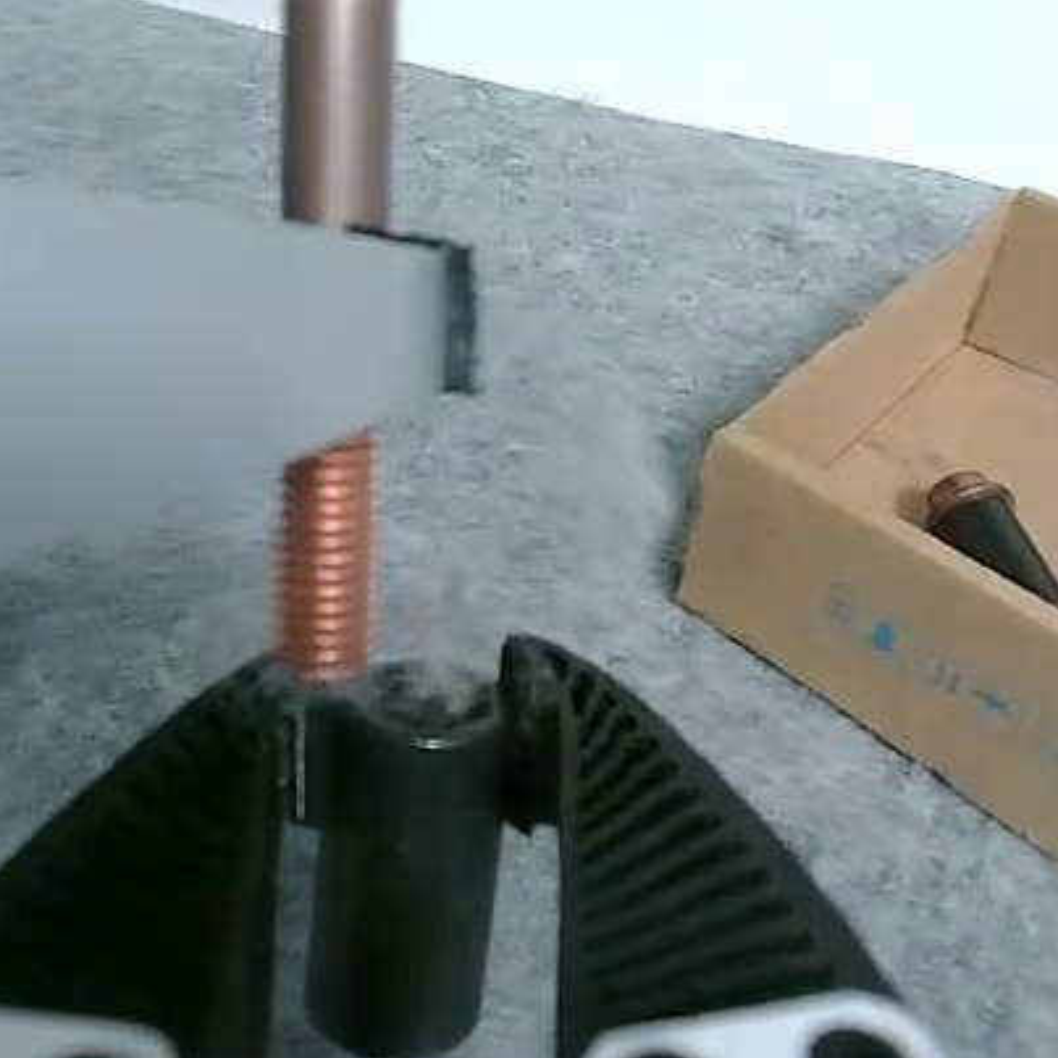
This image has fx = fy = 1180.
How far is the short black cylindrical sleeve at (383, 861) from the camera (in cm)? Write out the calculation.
Actual size: about 1.7 cm
Edge pixels: (318, 861), (497, 861)
Apparent size = 497 - 318 = 179 px
Depth = focal length * actual size / apparent size = 1180 * 1.7 / 179 = 11.2 cm
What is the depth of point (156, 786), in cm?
9.7
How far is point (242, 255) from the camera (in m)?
0.072
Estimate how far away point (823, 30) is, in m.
0.431
